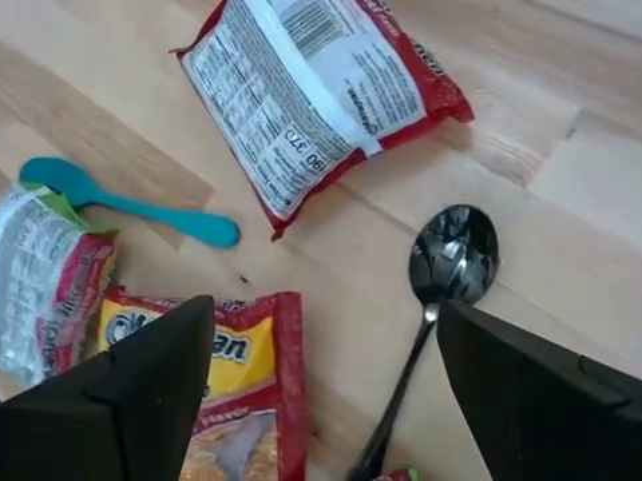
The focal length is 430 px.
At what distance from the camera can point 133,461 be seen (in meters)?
0.062

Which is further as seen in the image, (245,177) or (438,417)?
(245,177)

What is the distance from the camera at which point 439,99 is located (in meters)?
0.204

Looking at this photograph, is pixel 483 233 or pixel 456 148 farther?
pixel 456 148

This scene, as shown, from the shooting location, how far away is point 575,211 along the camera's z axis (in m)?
0.206

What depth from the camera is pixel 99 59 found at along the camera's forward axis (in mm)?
306

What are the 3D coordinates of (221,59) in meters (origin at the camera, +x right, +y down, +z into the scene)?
(-0.054, -0.097, 0.231)

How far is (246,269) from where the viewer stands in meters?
0.256

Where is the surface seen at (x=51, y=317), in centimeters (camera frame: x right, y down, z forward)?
(-16.7, 4.8, 25.7)

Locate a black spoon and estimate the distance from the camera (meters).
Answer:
(455,261), 0.203 meters

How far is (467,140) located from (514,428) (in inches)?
6.73

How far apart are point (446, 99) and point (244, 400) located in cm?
17.2

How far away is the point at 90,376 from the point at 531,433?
7.1 centimetres

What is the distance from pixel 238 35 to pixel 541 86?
152 mm

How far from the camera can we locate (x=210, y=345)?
0.344 feet

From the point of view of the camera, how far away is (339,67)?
0.669 feet

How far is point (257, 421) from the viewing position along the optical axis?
218 mm

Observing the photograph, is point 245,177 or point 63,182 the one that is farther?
point 63,182
